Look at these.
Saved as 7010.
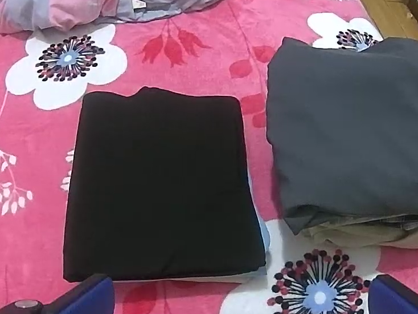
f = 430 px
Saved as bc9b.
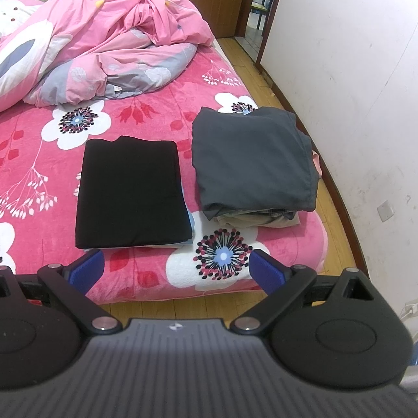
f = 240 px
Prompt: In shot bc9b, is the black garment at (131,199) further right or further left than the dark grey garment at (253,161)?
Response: left

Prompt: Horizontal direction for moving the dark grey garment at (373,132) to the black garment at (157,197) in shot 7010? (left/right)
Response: left

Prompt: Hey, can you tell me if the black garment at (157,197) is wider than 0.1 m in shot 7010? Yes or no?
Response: yes

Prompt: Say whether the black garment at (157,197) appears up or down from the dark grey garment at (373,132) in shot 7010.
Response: down

